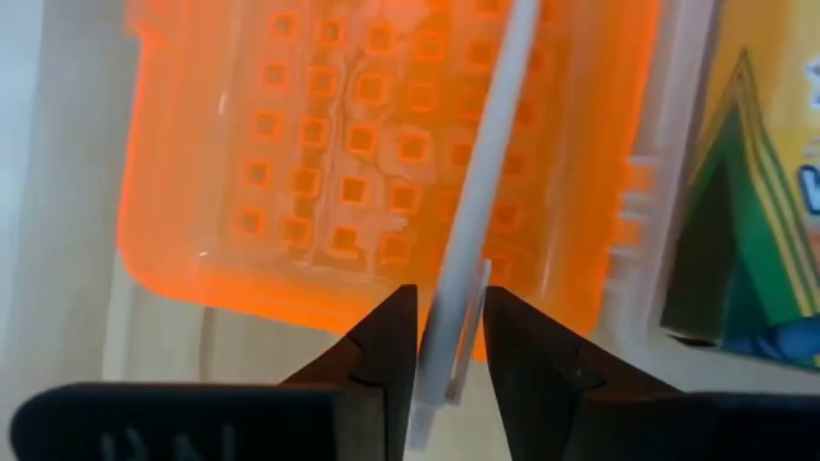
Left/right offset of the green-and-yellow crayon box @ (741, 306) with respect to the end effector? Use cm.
Right 6.4 cm.
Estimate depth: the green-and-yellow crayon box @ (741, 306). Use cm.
Around 9.2 cm.
